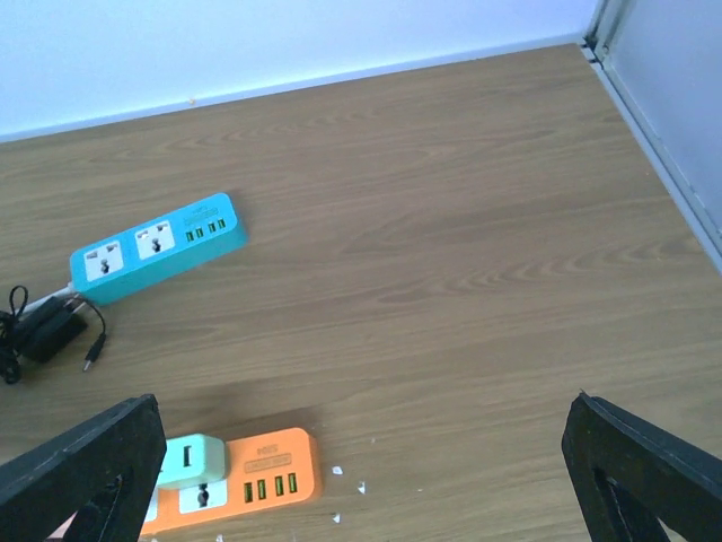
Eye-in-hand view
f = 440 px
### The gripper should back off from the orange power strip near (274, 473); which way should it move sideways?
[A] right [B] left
[A] right

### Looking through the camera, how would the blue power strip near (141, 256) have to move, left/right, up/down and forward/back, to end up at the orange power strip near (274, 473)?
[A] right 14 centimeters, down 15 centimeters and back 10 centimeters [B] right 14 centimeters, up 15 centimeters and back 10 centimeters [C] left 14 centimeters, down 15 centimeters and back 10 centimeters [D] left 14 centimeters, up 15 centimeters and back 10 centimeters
[A] right 14 centimeters, down 15 centimeters and back 10 centimeters

